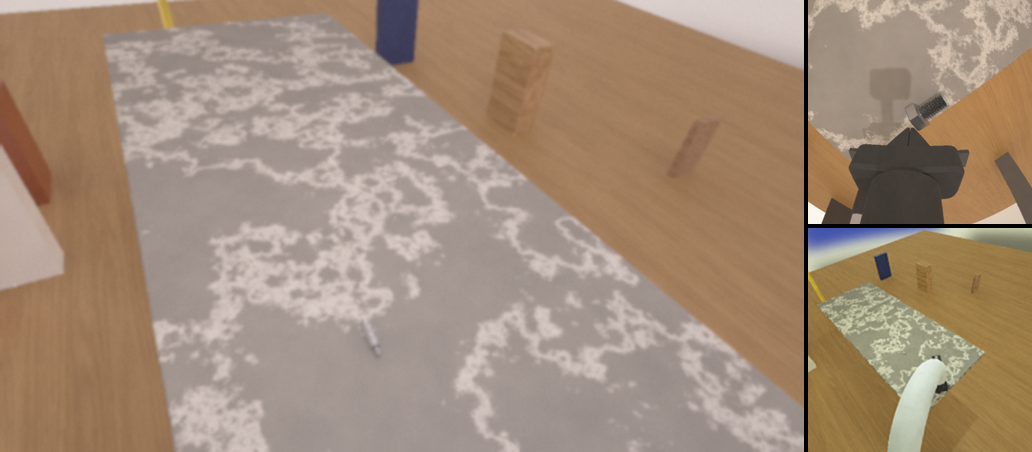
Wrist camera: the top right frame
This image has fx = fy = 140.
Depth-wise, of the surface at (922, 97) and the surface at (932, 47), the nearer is the surface at (932, 47).
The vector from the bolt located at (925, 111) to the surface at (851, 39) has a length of 0.131 metres.
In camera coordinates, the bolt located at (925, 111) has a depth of 0.160 metres.
